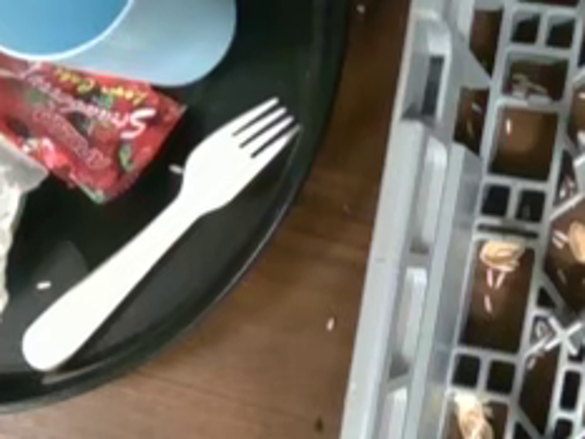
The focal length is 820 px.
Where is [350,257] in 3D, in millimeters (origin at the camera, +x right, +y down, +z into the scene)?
(25, 16, 347)

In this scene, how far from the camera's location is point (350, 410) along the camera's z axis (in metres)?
0.239

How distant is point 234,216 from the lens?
36.0 centimetres

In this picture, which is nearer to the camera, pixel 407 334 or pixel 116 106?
pixel 407 334

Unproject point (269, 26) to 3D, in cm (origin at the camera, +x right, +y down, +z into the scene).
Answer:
(-0.7, -8.1, 36.3)

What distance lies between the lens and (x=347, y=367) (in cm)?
34.4

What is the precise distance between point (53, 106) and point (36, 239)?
65 millimetres

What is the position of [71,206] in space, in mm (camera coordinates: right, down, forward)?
(-96, -4, 394)

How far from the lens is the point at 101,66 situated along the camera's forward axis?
32.1 cm

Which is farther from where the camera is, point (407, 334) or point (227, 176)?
point (227, 176)

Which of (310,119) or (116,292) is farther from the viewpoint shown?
(116,292)

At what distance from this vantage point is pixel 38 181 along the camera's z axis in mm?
380

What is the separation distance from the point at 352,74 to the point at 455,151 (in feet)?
0.309

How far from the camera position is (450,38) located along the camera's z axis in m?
0.250

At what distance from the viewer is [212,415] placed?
366 mm

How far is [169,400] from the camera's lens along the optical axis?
374 mm

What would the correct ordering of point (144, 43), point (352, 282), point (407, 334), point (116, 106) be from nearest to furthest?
1. point (407, 334)
2. point (144, 43)
3. point (352, 282)
4. point (116, 106)

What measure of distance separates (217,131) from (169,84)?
28mm

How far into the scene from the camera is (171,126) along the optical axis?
1.213ft

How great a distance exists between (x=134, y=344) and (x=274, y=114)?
0.116 metres

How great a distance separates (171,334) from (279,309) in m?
0.046

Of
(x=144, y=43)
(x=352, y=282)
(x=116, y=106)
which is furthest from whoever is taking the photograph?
(x=116, y=106)

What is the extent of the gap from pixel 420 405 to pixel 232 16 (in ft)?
0.603
